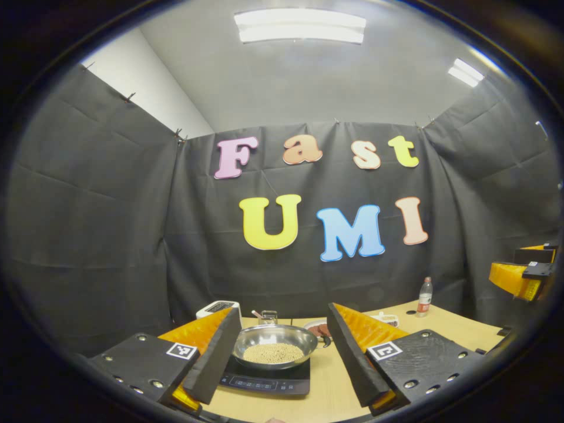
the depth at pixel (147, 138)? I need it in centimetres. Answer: 98.7 centimetres, roughly.
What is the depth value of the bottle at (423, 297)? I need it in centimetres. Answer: The camera is 60.2 centimetres from the bottle at (423, 297).
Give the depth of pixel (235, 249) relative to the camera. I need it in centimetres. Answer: Roughly 102.7 centimetres.
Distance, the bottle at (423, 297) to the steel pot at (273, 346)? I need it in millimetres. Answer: That's roughly 711 millimetres.
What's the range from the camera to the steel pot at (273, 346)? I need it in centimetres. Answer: Around 51.3 centimetres.
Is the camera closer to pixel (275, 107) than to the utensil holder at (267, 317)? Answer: No.
